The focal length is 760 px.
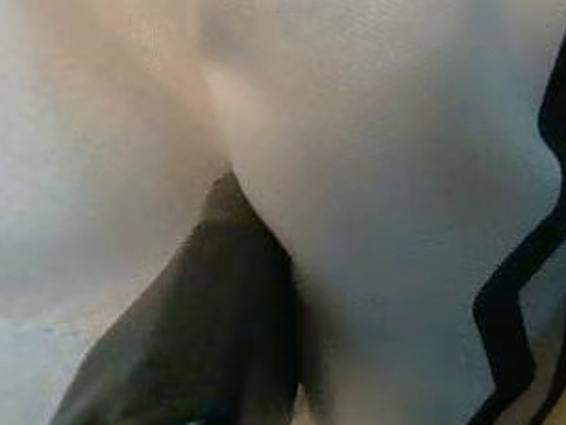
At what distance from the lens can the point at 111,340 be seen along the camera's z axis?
0.07m

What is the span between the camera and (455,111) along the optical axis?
0.07 m

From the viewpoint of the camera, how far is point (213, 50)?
0.07 meters

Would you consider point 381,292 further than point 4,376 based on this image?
No

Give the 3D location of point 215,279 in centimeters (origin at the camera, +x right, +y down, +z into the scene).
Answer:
(-0.6, 0.6, 6.8)

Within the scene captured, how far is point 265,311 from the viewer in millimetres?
69

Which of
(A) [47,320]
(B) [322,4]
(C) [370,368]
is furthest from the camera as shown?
(A) [47,320]

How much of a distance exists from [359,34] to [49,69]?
0.159 ft

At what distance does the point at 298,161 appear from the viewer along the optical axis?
7.1 centimetres

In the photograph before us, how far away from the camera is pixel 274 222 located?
0.249 feet

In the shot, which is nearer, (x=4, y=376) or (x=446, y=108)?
(x=446, y=108)

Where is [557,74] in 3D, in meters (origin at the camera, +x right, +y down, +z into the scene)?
(0.026, -0.013, 0.068)

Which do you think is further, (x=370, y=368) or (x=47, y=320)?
(x=47, y=320)

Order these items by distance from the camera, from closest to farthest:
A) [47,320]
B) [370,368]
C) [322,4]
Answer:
[322,4] < [370,368] < [47,320]

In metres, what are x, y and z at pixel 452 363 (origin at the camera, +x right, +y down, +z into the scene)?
(0.018, 0.016, 0.082)

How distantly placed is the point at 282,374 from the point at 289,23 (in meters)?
0.03

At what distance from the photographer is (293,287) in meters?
0.08

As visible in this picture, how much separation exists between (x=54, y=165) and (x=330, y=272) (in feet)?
0.14

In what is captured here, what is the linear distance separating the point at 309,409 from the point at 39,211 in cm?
4.2

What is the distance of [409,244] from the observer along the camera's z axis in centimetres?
7.3

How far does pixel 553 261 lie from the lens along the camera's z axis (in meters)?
0.08

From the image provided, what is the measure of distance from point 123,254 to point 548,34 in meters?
0.06
